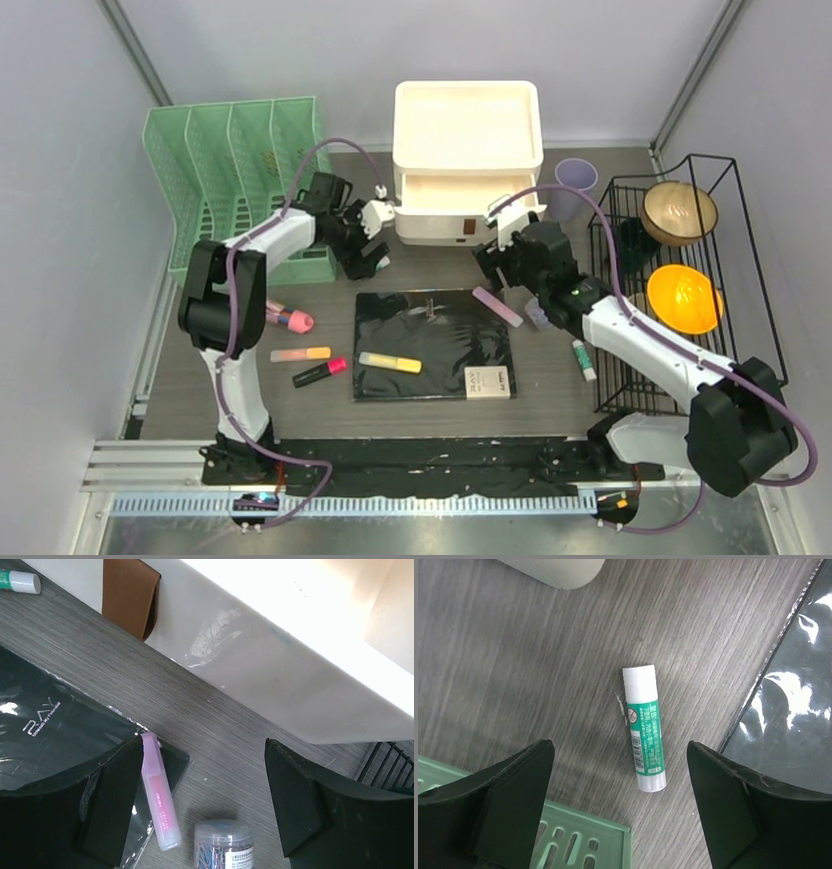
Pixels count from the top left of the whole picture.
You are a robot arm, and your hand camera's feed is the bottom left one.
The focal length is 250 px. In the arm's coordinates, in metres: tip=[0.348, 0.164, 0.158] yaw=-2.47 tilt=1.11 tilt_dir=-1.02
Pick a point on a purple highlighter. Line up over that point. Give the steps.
Purple highlighter: at (158, 801)
Spot straight below the gripper: (176, 756)
Gap right in the picture ≈ -0.018 m
Gap up in the picture ≈ -0.045 m
Picture right, in the arm's axes = (cos(yaw), sin(yaw)) = (cos(-2.47), sin(-2.47)) = (-0.783, -0.622)
Picture up, in the arm's axes = (-sin(yaw), cos(yaw)) = (0.622, -0.783)
Move = gap right * picture right + gap up * picture up = -0.018 * (-0.783, -0.622) + (-0.045) * (0.622, -0.783) = (-0.014, 0.046) m
New position = tip + move = (0.348, 0.164) + (-0.014, 0.046) = (0.334, 0.210) m
Distance to move = sqrt((-0.014)^2 + 0.046^2) = 0.048 m
Already lined up (within 0.02 m)? 0.048 >= 0.02, so no
